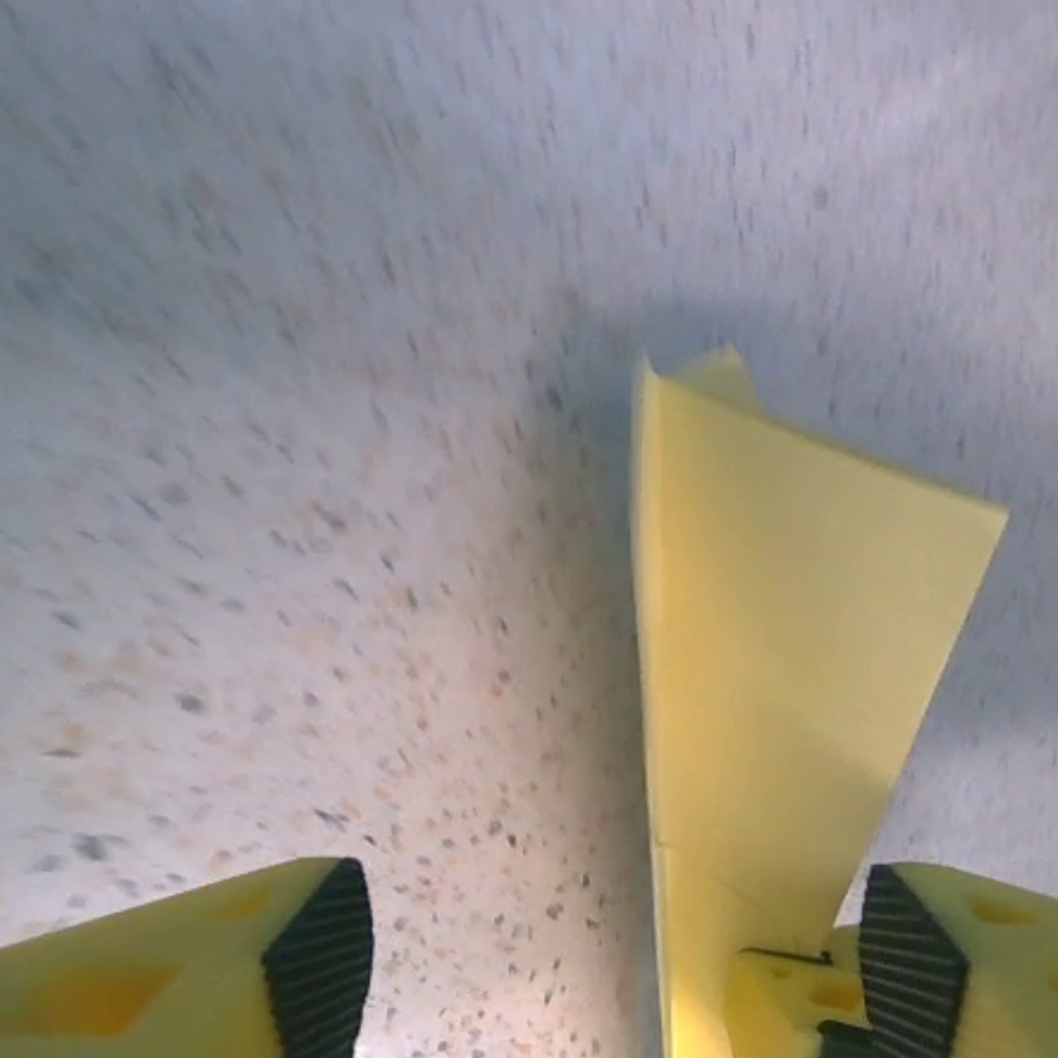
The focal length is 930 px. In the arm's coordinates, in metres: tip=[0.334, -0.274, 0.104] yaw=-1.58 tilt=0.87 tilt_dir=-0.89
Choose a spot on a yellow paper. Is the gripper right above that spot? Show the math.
Yellow paper: pixel (806, 579)
Spot straight below the gripper: (256, 775)
Error right in the picture ≈ 0.082 m
Error up in the picture ≈ 0.036 m
Picture right, in the arm's axes = (cos(yaw), sin(yaw)) = (cos(-1.58), sin(-1.58)) = (-0.009, -1.000)
Picture up, in the arm's axes = (-sin(yaw), cos(yaw)) = (1.000, -0.009)
Move = error right × picture right + error up × picture up = 0.082 × (-0.009, -1.000) + 0.036 × (1.000, -0.009) = (0.035, -0.082) m
Goal = tip + move = (0.334, -0.274) + (0.035, -0.082) = (0.369, -0.356) m
Distance to move = √(0.035² + (-0.082)²) = 0.089 m
Lined up (within 0.02 m)? 0.089 ≥ 0.02, so no
